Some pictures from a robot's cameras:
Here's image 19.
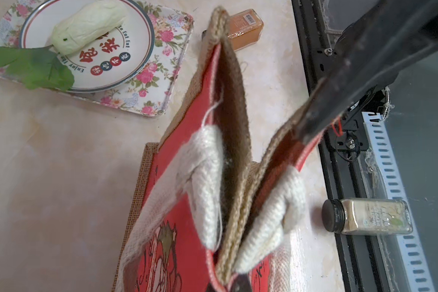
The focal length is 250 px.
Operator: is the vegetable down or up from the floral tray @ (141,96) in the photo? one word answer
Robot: up
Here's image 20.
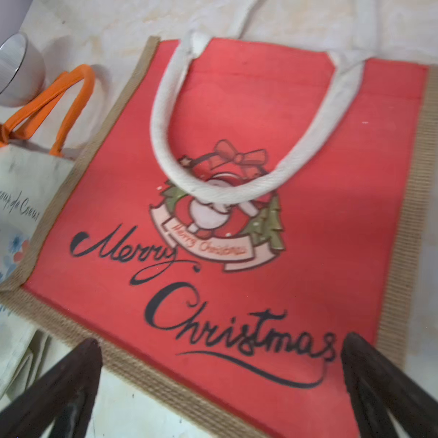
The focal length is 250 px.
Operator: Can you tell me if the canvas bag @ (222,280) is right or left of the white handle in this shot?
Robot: left
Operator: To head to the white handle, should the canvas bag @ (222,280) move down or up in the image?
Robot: up
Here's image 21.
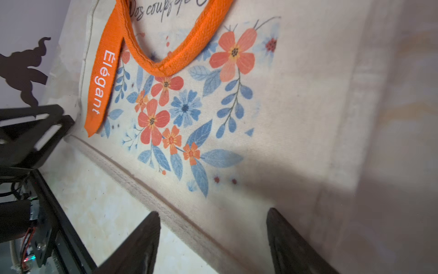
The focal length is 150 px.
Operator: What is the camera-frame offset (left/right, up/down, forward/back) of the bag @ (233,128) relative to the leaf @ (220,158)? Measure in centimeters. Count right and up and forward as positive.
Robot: 1.0, 2.2, -0.5
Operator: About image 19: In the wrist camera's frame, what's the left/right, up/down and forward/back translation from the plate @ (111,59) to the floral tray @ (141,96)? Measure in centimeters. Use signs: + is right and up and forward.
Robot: 5.3, -5.7, -1.0
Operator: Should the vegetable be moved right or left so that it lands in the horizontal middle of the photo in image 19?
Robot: right
